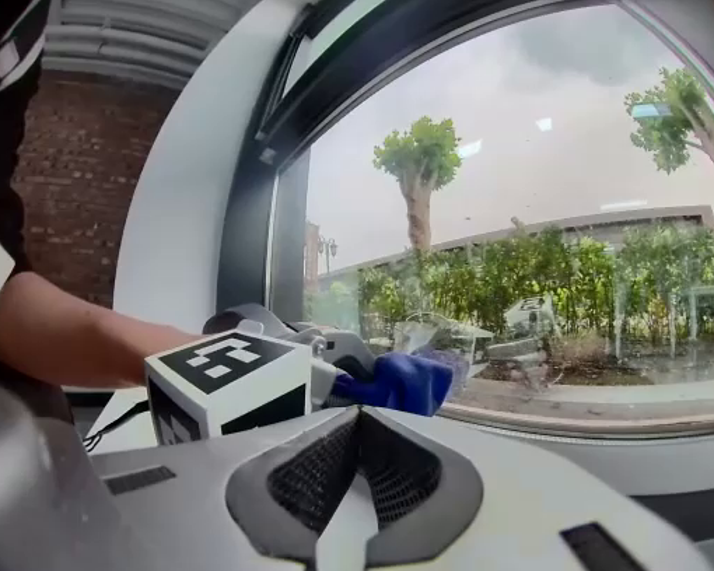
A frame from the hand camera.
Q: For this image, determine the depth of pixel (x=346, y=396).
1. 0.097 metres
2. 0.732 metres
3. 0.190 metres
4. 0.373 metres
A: 3
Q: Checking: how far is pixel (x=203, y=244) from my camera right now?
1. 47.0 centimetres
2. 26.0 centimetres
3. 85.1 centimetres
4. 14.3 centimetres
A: 1
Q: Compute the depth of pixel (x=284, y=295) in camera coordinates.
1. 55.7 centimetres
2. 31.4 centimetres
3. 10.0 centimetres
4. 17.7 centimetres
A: 1
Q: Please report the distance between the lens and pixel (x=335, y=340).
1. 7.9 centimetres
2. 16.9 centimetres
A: 2
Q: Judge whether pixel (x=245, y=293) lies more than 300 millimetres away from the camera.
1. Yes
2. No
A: 1
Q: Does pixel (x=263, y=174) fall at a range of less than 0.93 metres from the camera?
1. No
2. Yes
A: 2
